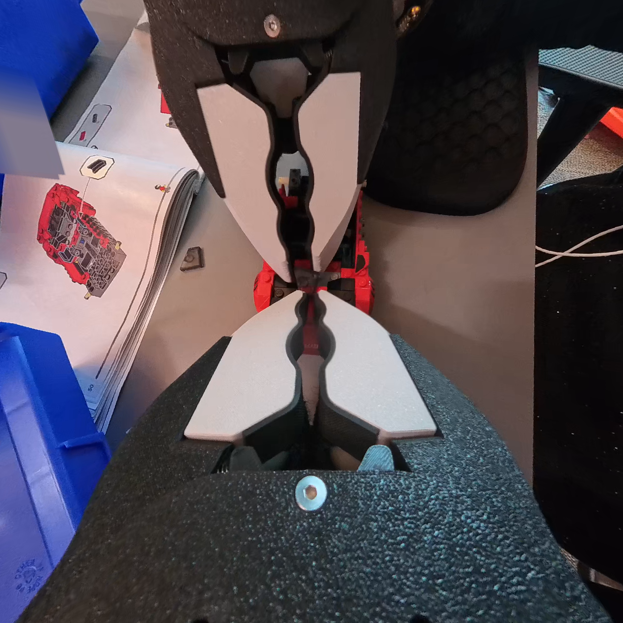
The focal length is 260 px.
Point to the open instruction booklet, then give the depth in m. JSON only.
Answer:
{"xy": [101, 236], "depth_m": 0.184}

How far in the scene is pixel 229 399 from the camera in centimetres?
7.3

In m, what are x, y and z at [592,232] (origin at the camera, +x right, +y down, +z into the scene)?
(0.214, -0.060, 0.200)

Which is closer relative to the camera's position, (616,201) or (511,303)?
(511,303)

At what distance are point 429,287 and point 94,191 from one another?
243 mm

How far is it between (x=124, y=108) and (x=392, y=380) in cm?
31.2

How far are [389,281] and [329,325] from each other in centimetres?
9.7

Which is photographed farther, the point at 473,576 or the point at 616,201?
the point at 616,201

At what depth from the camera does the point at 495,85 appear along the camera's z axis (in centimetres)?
19.8

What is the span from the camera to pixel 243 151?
4.46 inches

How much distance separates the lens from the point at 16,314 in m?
0.181

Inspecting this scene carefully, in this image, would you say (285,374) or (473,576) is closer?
(473,576)

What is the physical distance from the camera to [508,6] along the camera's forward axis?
0.179m

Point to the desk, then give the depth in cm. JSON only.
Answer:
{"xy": [438, 303], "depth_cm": 17.7}

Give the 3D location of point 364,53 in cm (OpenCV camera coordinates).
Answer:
(2.0, -9.9, 10.0)

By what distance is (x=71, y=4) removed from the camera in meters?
0.215

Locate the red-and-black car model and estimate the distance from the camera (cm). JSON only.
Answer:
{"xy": [350, 269], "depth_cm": 16.1}

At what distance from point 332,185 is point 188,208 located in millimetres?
129

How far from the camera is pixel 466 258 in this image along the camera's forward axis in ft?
0.604

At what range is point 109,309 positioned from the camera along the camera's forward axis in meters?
0.179
